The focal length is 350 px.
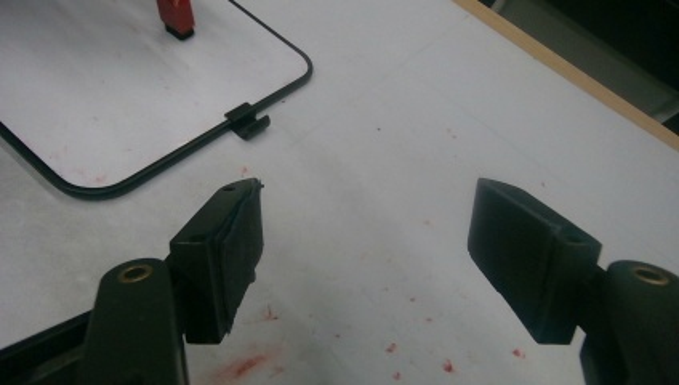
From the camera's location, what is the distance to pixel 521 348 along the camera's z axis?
0.544 feet

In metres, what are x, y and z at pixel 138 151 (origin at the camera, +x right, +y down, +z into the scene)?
(-0.092, -0.019, 0.160)

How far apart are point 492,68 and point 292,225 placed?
24.8cm

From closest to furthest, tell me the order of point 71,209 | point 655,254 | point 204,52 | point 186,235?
point 186,235 < point 71,209 < point 204,52 < point 655,254

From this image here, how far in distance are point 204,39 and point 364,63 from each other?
0.361 feet

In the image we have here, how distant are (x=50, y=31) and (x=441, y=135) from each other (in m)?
0.23

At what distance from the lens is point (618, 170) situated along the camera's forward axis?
277 millimetres

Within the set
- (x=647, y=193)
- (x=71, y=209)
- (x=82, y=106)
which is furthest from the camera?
(x=647, y=193)

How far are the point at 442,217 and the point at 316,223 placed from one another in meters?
0.07

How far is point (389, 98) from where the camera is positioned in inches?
9.49

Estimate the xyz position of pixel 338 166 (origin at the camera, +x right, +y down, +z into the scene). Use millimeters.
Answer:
(0, -15, 195)

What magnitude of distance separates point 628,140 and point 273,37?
31.8cm

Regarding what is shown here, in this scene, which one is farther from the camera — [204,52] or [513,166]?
[513,166]

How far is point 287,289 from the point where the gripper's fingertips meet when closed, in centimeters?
5.8

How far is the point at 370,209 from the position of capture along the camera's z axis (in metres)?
0.18

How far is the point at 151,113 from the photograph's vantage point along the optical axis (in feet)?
0.57

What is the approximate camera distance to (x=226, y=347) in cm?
13.0

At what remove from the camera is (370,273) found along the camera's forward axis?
164 millimetres

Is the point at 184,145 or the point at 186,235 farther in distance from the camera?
the point at 184,145

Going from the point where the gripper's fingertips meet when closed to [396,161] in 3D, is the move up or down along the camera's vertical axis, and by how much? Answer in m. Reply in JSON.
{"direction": "up", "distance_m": 0.028}

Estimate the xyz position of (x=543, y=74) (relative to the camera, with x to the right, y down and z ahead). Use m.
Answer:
(0.196, -0.113, 0.329)

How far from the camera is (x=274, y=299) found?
0.477 ft

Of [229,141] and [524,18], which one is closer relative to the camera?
[229,141]

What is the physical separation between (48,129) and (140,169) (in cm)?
4.3

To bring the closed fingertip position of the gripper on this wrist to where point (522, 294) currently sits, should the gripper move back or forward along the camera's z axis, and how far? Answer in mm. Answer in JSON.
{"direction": "back", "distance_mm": 32}

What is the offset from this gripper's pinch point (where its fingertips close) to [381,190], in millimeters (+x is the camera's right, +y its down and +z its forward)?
(15, -10, 82)

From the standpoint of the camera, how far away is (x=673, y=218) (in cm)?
26.4
